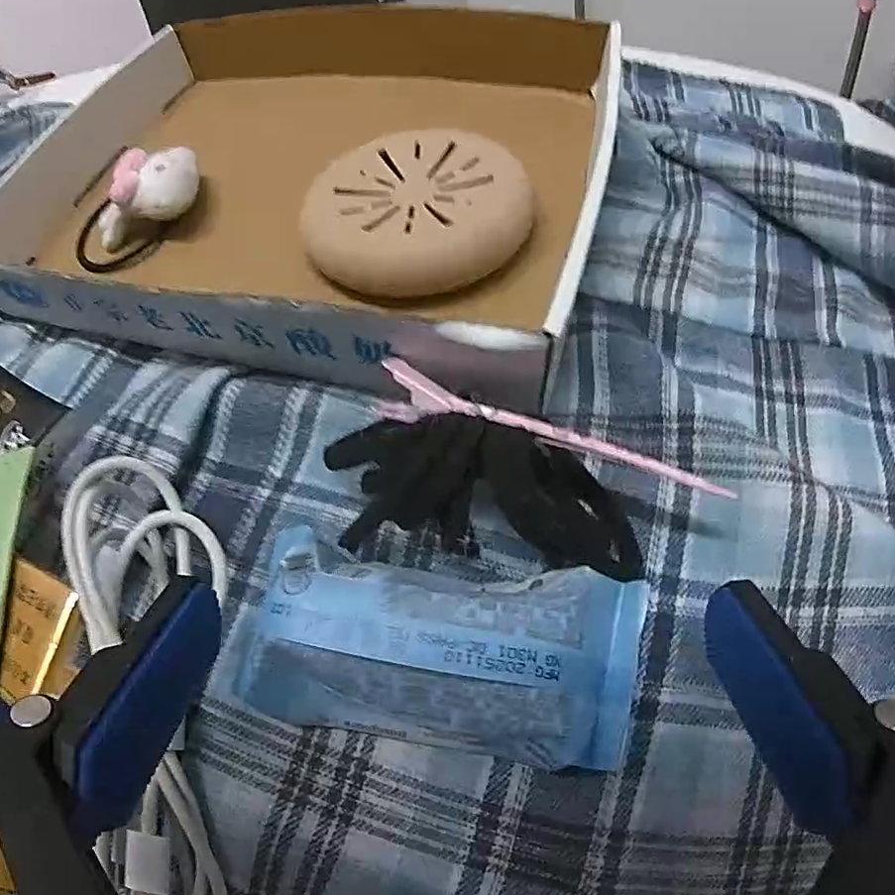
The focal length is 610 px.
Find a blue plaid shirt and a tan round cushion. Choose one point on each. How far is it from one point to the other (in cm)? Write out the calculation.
Blue plaid shirt: pixel (856, 344), depth ≈ 17.4 cm
Tan round cushion: pixel (415, 220), depth ≈ 19.0 cm
Gap across the image ≈ 15.4 cm
Depth gap = 19.0 − 17.4 = 1.6 cm
Distance = √(gap across the image² + depth gap²) = √(15.4² + 1.6²) = 15.5 cm
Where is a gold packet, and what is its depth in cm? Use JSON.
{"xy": [34, 631], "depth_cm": 11.3}
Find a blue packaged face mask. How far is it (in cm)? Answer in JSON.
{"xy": [440, 656], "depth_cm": 10.8}
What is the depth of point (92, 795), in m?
0.053
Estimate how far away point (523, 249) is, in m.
0.200
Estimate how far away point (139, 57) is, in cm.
24.9
